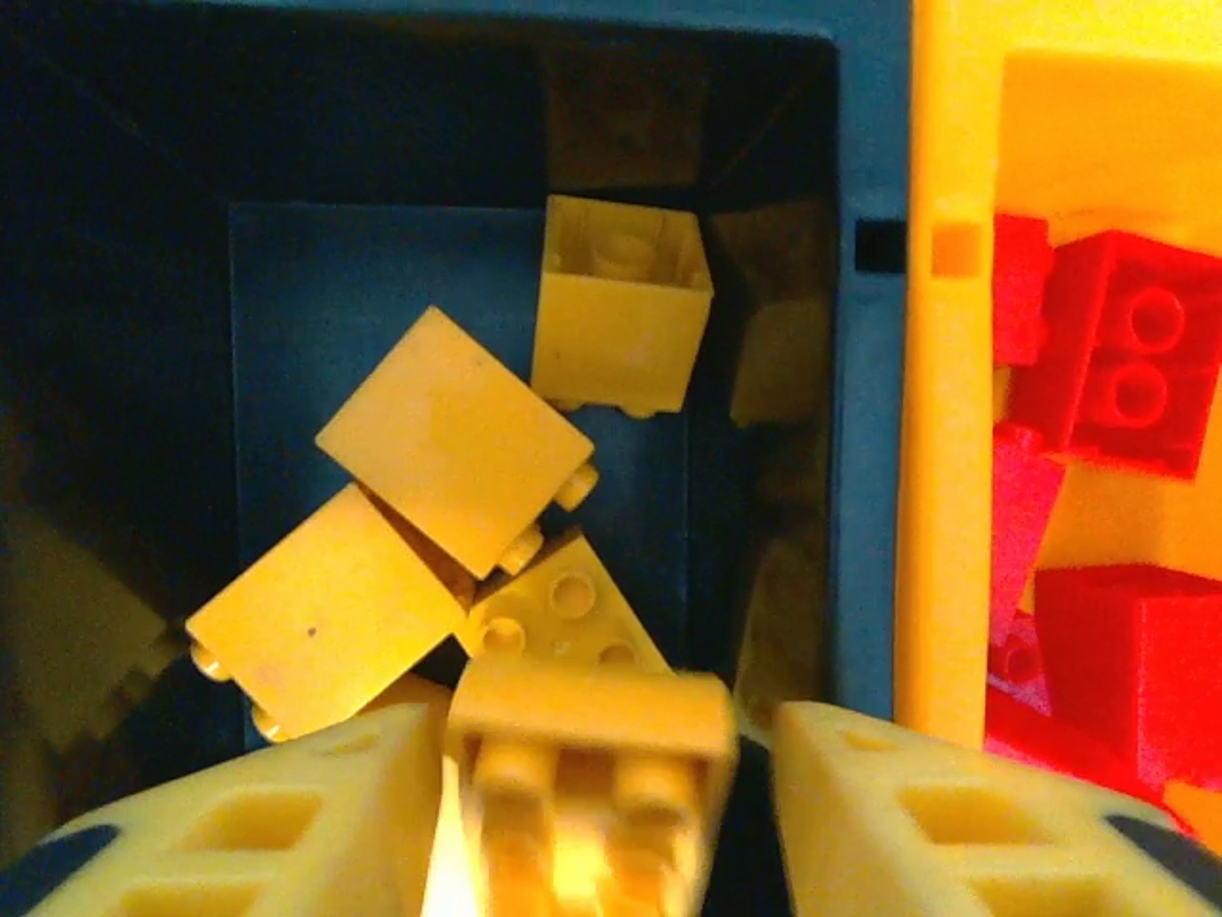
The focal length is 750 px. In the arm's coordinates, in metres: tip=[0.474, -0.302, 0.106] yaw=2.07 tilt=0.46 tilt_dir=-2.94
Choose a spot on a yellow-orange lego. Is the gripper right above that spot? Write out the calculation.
Yellow-orange lego: at (340, 606)
Spot straight below the gripper: (606, 744)
Error right in the picture ≈ -0.040 m
Error up in the picture ≈ 0.009 m
Picture right, in the arm's axes = (cos(yaw), sin(yaw)) = (cos(2.07), sin(2.07)) = (-0.479, 0.878)
Picture up, in the arm's axes = (-sin(yaw), cos(yaw)) = (-0.878, -0.479)
Move = error right × picture right + error up × picture up = -0.040 × (-0.479, 0.878) + 0.009 × (-0.878, -0.479) = (0.011, -0.039) m
Target = tip + move = (0.474, -0.302) + (0.011, -0.039) = (0.485, -0.341) m
Length of the move = √(0.011² + (-0.039)²) = 0.041 m
Lined up (within 0.02 m)? 0.041 ≥ 0.02, so no
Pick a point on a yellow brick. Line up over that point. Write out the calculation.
Yellow brick: at (562, 612)
Spot straight below the gripper: (606, 744)
Error right in the picture ≈ -0.001 m
Error up in the picture ≈ 0.005 m
Picture right, in the arm's axes = (cos(yaw), sin(yaw)) = (cos(2.07), sin(2.07)) = (-0.479, 0.878)
Picture up, in the arm's axes = (-sin(yaw), cos(yaw)) = (-0.878, -0.479)
Move = error right × picture right + error up × picture up = -0.001 × (-0.479, 0.878) + 0.005 × (-0.878, -0.479) = (-0.004, -0.003) m
Target = tip + move = (0.474, -0.302) + (-0.004, -0.003) = (0.470, -0.305) m
Length of the move = √((-0.004)² + (-0.003)²) = 0.005 m
Lined up before the move (within 0.02 m)? 0.005 < 0.02, so yes
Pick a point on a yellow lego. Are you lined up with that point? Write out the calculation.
Yellow lego: at (625, 287)
Spot straight below the gripper: (606, 744)
Error right in the picture ≈ 0.011 m
Error up in the picture ≈ 0.066 m
Picture right, in the arm's axes = (cos(yaw), sin(yaw)) = (cos(2.07), sin(2.07)) = (-0.479, 0.878)
Picture up, in the arm's axes = (-sin(yaw), cos(yaw)) = (-0.878, -0.479)
Move = error right × picture right + error up × picture up = 0.011 × (-0.479, 0.878) + 0.066 × (-0.878, -0.479) = (-0.063, -0.022) m
Target = tip + move = (0.474, -0.302) + (-0.063, -0.022) = (0.411, -0.324) m
Length of the move = √((-0.063)² + (-0.022)²) = 0.067 m
Lined up (within 0.02 m)? 0.067 ≥ 0.02, so no
